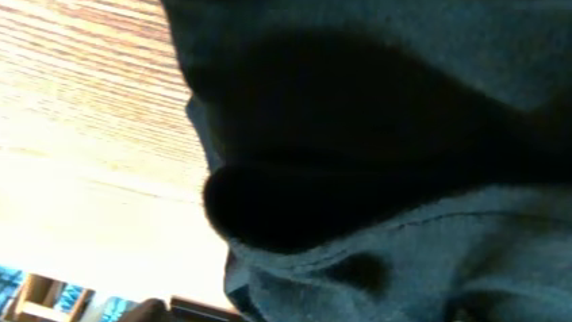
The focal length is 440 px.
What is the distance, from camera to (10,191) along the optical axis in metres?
0.254

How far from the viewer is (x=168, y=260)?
286mm

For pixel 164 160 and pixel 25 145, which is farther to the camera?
pixel 25 145

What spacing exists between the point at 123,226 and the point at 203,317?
144mm

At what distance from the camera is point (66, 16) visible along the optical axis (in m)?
0.121

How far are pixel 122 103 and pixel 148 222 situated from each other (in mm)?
103

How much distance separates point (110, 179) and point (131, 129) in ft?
0.172

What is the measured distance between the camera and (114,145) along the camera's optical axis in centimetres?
17.5

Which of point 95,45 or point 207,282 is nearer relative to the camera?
point 95,45

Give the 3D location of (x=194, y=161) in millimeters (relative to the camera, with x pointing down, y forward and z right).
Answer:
(0, 168, -34)

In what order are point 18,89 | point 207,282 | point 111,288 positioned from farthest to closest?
point 111,288, point 207,282, point 18,89

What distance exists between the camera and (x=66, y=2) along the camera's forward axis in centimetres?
11.7

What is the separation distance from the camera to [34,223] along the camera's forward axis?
29.3cm

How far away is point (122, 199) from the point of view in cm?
22.0

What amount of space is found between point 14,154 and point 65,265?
0.195 meters

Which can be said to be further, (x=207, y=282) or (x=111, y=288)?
(x=111, y=288)

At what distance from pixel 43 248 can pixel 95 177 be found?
0.578 feet

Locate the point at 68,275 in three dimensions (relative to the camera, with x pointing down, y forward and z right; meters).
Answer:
(0.102, 0.401, -0.193)

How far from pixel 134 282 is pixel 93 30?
0.283 meters

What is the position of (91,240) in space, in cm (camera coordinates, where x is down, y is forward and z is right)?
(5.2, 29.2, -12.6)

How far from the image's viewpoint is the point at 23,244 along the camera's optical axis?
35.0cm

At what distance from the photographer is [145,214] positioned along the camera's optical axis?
0.746 ft

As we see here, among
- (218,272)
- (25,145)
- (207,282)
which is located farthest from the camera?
(207,282)
